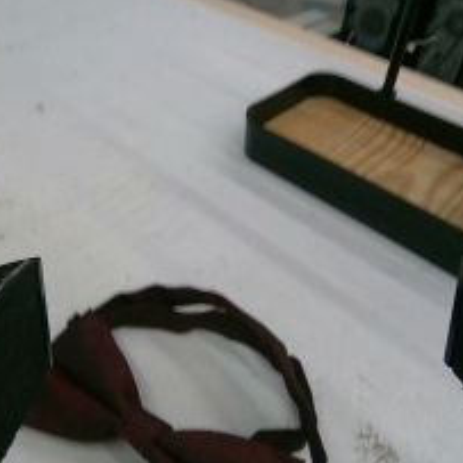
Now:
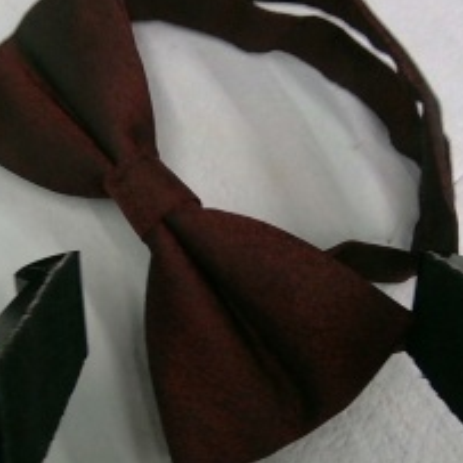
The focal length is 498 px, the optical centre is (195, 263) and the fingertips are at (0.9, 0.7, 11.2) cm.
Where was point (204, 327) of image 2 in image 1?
out of view
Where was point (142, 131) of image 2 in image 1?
[131, 393]
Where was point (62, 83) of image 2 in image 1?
[79, 375]
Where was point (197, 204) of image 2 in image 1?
[170, 429]
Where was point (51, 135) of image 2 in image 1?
[76, 407]
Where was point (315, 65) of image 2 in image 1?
[219, 330]
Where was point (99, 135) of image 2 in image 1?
[109, 402]
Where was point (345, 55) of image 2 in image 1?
[234, 324]
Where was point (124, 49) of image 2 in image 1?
[111, 349]
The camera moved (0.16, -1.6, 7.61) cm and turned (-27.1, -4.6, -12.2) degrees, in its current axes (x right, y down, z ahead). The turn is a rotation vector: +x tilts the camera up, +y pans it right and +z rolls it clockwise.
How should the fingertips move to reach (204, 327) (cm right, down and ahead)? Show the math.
Match in image 1: out of view, so can't triangulate
Estimated depth ≈ 9.1 cm
Right of the camera = (x − centre x) × depth / focal length = (204 − 195) × 9.1 / 498 = 0.2 cm
Down from the camera = (y − centre y) × depth / focal length = (327 − 263) × 9.1 / 498 = 1.2 cm
Offset = (right, down, depth) − fingertips = (0.2, 1.2, 9.1) − (0.9, 0.7, 11.2) = (-0.7, 0.5, -2.1) cm
Between the fingers? yes
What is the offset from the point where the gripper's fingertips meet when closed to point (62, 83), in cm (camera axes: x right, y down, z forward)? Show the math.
Match in image 1: (79, 375)
Lens distortion: small
With the camera's turn undone = (79, 375) rotated by (27.1, 4.6, 12.2) degrees = (124, 113)
Parallax in x = 124 − 62 = 62 px
Pixels from centre = 124 − 195 = -71 px
Depth = (focal length × move right − pixels from centre × move ahead) / parallax = (498 × 0.16 − (-71) × 7.61) / 62 = (79.68 − (-540.31)) / 62 = 619.99 / 62 = 10.0 cm
Right of the camera = (x − centre x) × depth / focal length = (62 − 195) × 10.0 / 498 = -2.7 cm
Down from the camera = (y − centre y) × depth / focal length = (83 − 263) × 10.0 / 498 = -3.6 cm
Offset = (right, down, depth) − fingertips = (-2.7, -3.6, 10.0) − (0.9, 0.7, 11.2) = (-3.6, -4.3, -1.2) cm
Between the fingers? no
